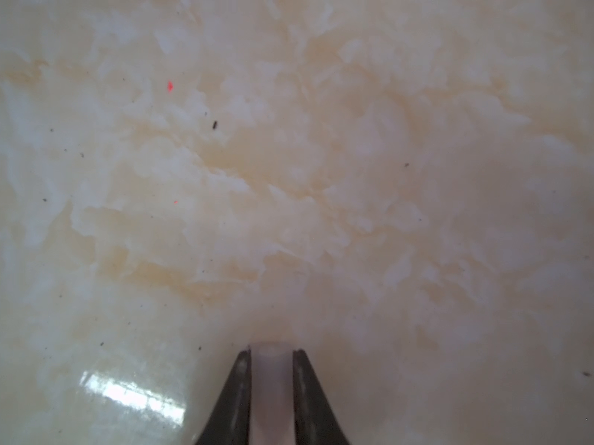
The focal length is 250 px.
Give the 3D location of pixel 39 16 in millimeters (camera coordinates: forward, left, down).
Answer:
(94, 108, -81)

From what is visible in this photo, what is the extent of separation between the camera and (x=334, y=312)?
10.4 cm

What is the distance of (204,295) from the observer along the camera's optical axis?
0.316ft

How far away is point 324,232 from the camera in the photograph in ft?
0.347

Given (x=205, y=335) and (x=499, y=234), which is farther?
(x=499, y=234)

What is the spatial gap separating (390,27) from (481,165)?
7.0 cm

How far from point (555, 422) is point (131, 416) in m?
0.172

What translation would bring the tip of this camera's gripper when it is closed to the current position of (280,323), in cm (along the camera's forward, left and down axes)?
(0.7, -0.4, -1.3)

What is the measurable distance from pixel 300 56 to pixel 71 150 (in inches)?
4.04

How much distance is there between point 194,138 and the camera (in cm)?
10.0

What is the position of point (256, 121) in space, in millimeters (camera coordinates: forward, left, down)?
(105, 18, -40)

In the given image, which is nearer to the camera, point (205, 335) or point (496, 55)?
point (205, 335)

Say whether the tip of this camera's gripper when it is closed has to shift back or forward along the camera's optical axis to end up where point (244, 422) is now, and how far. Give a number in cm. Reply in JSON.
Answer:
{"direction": "back", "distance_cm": 2.6}

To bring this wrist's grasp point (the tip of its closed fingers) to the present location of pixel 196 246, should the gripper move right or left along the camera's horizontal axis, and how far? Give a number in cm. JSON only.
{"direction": "left", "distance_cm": 3.0}

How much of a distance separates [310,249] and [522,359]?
0.324 feet

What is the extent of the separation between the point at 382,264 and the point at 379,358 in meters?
0.035

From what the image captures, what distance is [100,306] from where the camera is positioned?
0.090 metres

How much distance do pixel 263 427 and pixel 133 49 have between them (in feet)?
0.506

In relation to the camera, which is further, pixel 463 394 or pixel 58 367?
pixel 463 394

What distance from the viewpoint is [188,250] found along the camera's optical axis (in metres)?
0.096

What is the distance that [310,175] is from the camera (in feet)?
0.350

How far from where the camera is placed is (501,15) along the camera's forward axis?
126 millimetres

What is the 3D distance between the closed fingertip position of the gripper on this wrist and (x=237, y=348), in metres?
0.014

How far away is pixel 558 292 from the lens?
4.71 inches

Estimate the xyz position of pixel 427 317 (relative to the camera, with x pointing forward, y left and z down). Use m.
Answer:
(0.110, -0.053, 0.037)
